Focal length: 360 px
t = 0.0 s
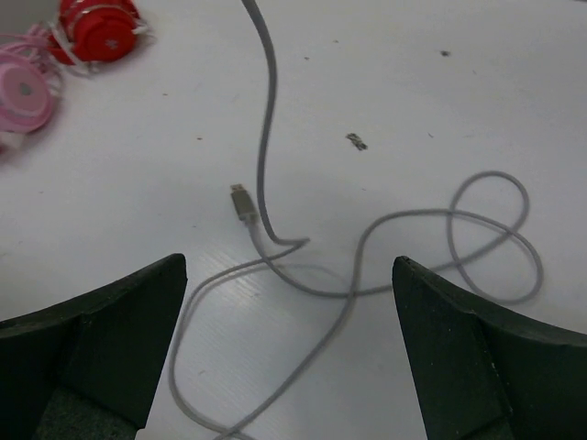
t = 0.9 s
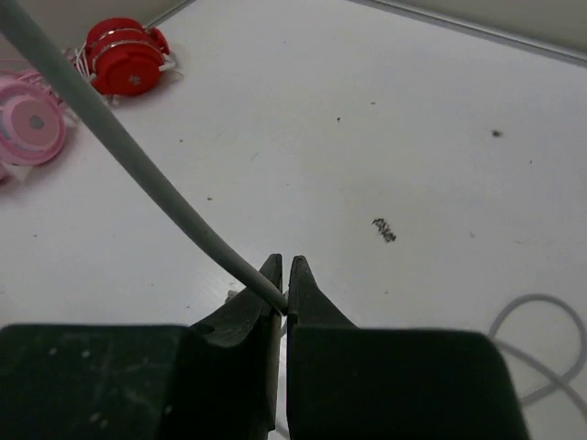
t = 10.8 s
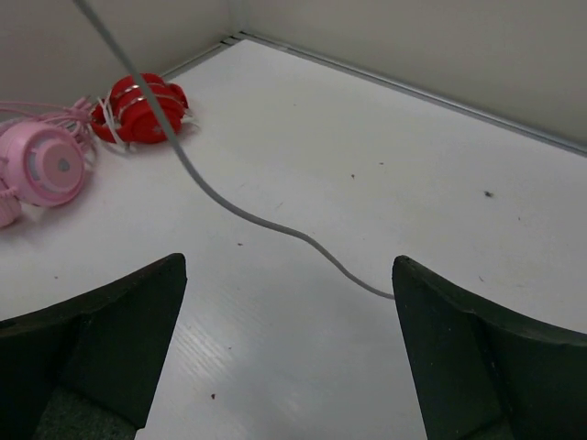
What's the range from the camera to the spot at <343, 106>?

The depth is 591 millimetres.

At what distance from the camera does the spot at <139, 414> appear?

108 millimetres.

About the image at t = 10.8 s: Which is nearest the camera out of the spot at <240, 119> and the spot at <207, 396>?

The spot at <207, 396> sits closer.

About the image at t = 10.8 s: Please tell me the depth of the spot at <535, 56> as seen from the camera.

Roughly 495 millimetres from the viewpoint.

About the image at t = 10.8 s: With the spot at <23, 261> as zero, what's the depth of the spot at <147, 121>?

My estimate is 83 millimetres.

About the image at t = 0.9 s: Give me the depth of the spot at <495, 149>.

Approximately 370 millimetres.

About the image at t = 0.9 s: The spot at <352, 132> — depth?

About 415 millimetres from the camera.

